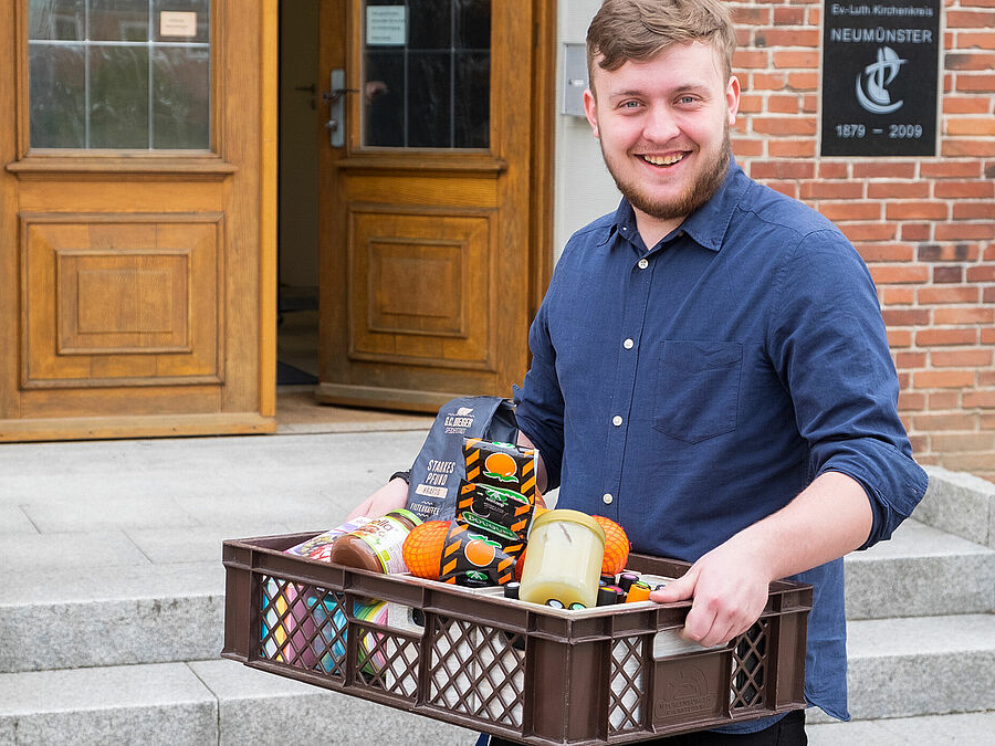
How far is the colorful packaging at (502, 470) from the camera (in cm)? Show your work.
Edges: (464, 440), (542, 502)
True size: about 13.5 cm
Size in pixels = sqrt((542 - 464)^2 + (502 - 440)^2) = 100 px
Focal length: about 1630 px
Depth = focal length * true size / size in pixels = 1630 * 13.5 / 100 = 220.1 cm
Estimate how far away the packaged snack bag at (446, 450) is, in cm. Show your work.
Edges: (500, 397), (407, 509)
True size: about 21.1 cm
Size in pixels = sqrt((500 - 407)^2 + (509 - 397)^2) = 146 px
Depth = focal length * true size / size in pixels = 1630 * 21.1 / 146 = 235.6 cm
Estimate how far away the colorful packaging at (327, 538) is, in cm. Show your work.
Edges: (292, 555), (371, 519)
True size: about 11.7 cm
Size in pixels = sqrt((371 - 292)^2 + (555 - 519)^2) = 87 px
Depth = focal length * true size / size in pixels = 1630 * 11.7 / 87 = 219.2 cm
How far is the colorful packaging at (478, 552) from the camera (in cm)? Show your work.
Edges: (440, 560), (517, 560)
True size: about 9.7 cm
Size in pixels = 517 - 440 = 77 px
Depth = focal length * true size / size in pixels = 1630 * 9.7 / 77 = 205.3 cm
